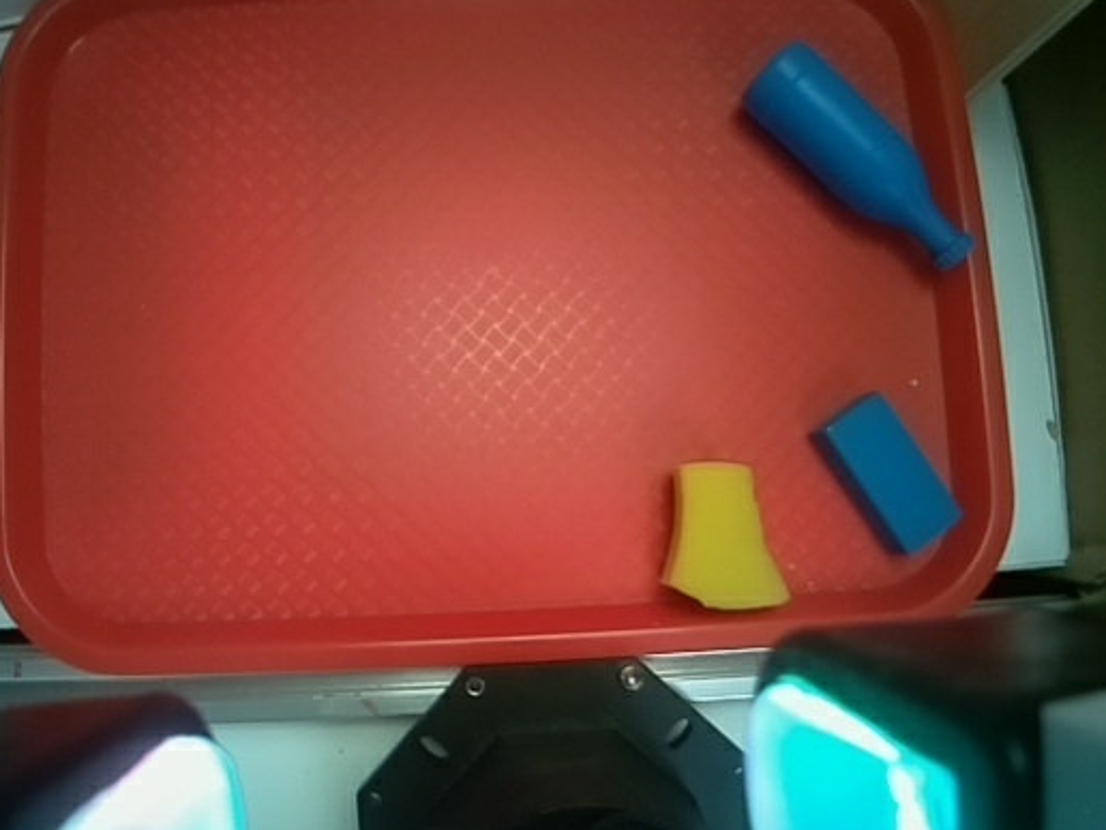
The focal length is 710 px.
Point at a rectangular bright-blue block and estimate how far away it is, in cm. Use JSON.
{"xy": [867, 442], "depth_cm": 28.2}
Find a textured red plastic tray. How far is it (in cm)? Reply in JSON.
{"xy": [391, 267], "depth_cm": 29.4}
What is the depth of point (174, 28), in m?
0.294
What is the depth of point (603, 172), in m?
0.297
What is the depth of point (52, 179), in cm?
29.1
